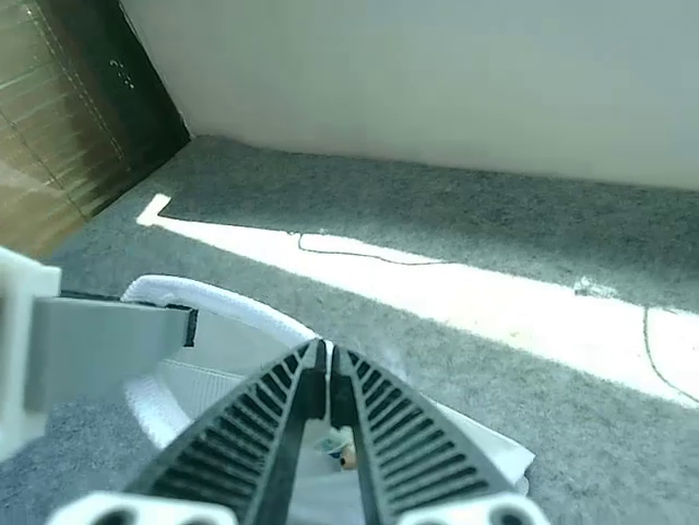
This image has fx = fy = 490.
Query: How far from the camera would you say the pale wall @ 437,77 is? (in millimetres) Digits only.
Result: 468
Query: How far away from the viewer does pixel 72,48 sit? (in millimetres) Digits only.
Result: 634
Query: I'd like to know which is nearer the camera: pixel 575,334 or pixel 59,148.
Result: pixel 575,334
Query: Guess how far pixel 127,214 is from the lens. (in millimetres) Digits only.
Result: 622
